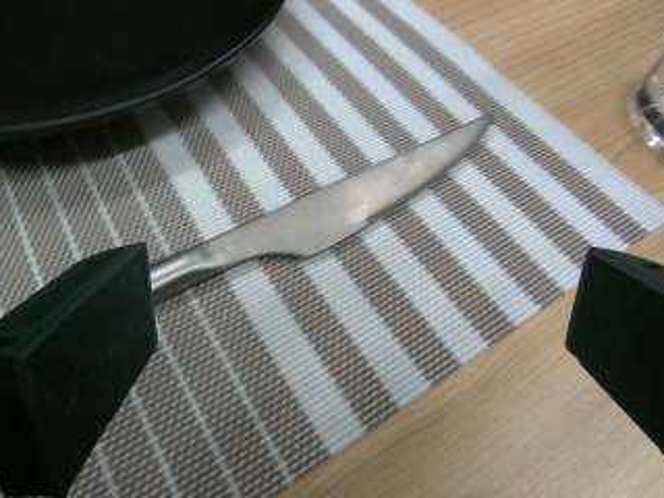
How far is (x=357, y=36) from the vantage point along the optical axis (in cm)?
21.3

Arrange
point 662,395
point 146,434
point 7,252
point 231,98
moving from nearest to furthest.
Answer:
1. point 662,395
2. point 146,434
3. point 7,252
4. point 231,98

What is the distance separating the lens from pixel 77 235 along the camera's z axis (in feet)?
0.479

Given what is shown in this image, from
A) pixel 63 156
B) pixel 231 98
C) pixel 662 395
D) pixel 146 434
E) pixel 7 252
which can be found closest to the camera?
pixel 662 395

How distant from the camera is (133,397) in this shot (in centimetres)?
12.1

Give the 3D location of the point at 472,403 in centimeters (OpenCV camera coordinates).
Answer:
(3.9, 4.4, 12.8)

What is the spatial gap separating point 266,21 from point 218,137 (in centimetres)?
4.7

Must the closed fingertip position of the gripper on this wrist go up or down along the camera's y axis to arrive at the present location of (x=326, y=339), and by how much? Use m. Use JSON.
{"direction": "down", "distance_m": 0.019}

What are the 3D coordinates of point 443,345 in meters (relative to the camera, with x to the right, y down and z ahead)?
(0.033, 0.029, 0.136)

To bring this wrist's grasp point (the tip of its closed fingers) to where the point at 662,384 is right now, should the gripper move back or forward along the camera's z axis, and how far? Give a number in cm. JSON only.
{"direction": "back", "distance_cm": 4.2}

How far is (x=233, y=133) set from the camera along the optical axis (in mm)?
174

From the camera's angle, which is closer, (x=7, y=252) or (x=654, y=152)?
(x=7, y=252)

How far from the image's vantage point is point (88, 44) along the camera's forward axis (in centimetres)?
18.5

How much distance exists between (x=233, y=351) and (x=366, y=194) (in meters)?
0.070

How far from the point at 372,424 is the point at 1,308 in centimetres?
11.5

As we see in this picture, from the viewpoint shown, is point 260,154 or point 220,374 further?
point 260,154

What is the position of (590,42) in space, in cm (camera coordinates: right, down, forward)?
(12.7, -10.2, 22.4)

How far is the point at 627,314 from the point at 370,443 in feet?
0.234

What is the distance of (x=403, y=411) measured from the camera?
0.125m

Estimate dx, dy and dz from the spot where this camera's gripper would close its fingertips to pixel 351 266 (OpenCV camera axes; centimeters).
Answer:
(0.0, -0.2, 3.4)

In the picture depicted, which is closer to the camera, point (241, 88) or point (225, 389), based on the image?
point (225, 389)

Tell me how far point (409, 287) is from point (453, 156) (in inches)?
2.25

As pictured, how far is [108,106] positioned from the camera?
0.143 metres

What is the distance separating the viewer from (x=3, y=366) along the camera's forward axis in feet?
0.178

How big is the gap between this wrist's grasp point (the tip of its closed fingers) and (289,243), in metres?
0.039

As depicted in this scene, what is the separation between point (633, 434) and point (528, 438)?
0.099ft

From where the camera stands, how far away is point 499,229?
15.9 cm
